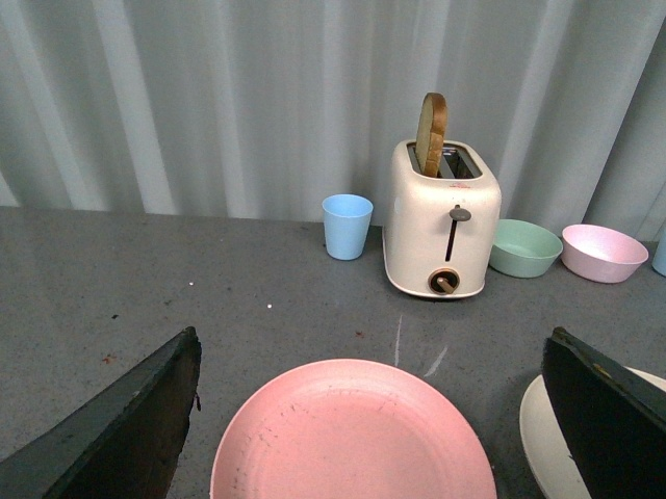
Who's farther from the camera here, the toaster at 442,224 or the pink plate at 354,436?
the toaster

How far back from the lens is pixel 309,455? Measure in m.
~0.378 meters

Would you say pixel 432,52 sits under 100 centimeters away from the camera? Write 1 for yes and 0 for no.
1

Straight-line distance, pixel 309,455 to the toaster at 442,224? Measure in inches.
~11.8 inches

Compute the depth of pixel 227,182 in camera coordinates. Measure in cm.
~74.8 centimeters

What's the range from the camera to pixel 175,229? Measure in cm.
~74.3 centimeters

